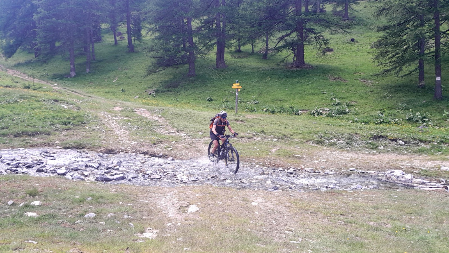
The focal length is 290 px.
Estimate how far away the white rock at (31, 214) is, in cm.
575.0
